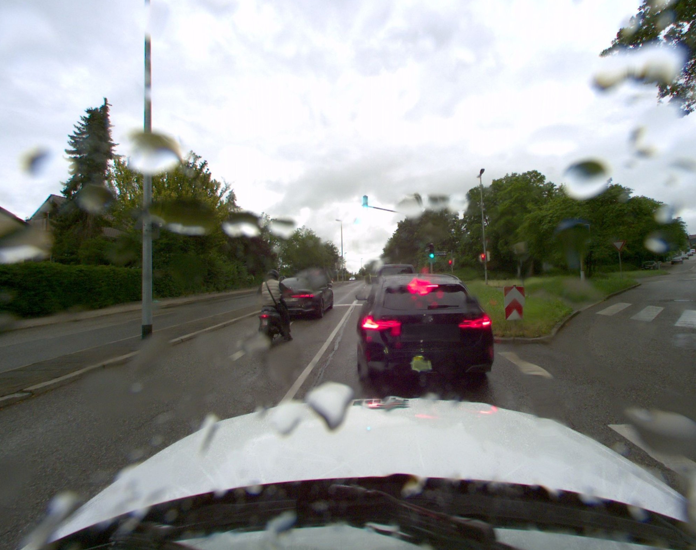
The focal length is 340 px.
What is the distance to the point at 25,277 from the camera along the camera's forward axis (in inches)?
598

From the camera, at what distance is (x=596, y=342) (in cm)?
631

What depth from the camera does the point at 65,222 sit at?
26.8 m

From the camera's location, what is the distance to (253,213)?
145ft

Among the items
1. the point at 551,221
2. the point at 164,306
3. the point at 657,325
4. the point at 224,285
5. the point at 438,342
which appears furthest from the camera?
the point at 224,285

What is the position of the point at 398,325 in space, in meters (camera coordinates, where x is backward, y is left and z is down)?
(-4.28, -0.66, 0.62)

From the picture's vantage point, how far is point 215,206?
98.8ft

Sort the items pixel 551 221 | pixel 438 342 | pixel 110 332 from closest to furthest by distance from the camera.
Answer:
1. pixel 438 342
2. pixel 110 332
3. pixel 551 221

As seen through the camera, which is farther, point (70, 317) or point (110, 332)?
point (70, 317)

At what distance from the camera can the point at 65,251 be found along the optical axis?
26.1 metres

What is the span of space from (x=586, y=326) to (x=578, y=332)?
109 centimetres

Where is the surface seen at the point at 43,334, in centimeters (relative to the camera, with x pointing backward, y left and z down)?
(-1128, 920, 178)

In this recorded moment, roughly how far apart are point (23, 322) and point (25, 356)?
8997 mm

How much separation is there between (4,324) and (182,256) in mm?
13284

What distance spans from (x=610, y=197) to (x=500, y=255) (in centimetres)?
3079

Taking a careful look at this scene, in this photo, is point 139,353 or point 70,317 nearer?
point 139,353

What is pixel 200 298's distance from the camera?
25384 mm

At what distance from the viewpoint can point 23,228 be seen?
22895 millimetres

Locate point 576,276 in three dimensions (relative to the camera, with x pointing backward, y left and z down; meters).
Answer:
(-18.55, -13.25, 0.08)

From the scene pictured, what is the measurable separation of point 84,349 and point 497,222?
45.3 m

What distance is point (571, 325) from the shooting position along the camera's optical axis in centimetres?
830

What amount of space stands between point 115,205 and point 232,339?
22.6m

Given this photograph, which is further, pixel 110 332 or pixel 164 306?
pixel 164 306
